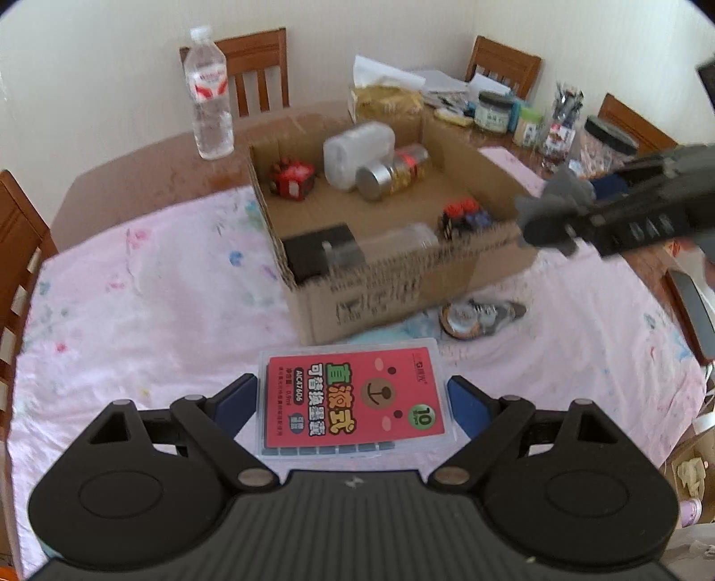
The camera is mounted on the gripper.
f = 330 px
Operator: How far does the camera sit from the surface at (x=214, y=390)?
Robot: That's 0.233 metres.
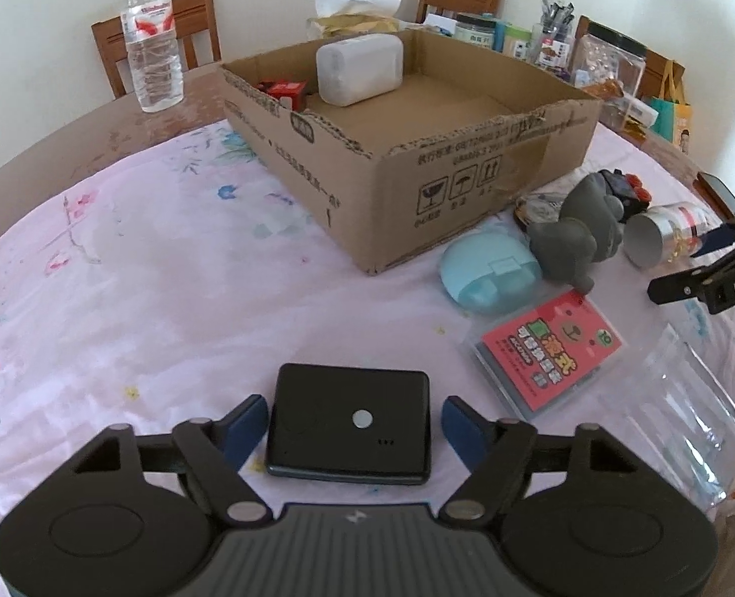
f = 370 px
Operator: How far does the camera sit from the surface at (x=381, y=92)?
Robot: That's 0.336 metres.
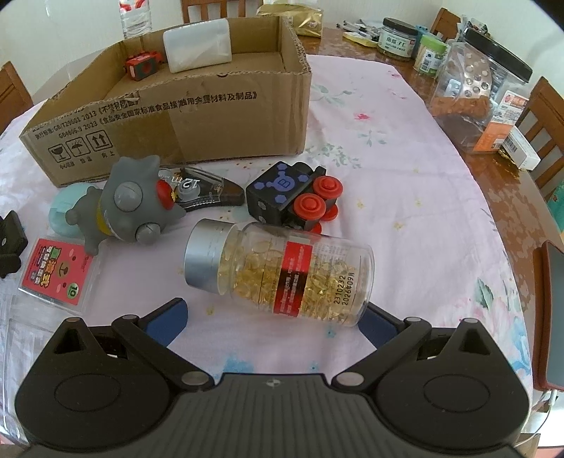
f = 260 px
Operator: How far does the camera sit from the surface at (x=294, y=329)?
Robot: That's 0.143 metres.
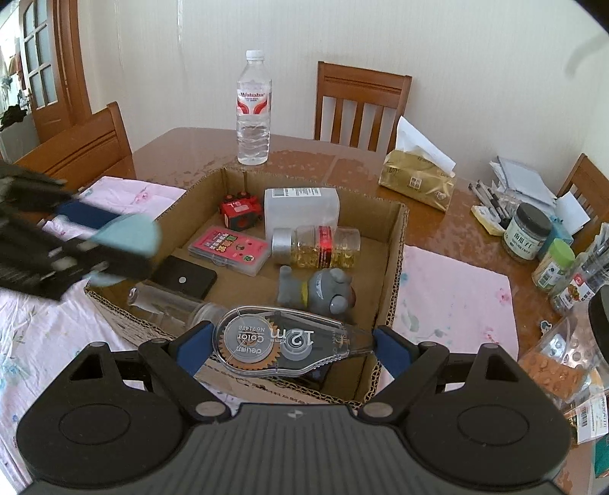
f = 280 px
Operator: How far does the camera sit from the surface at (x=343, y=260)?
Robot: That's 0.297 metres.
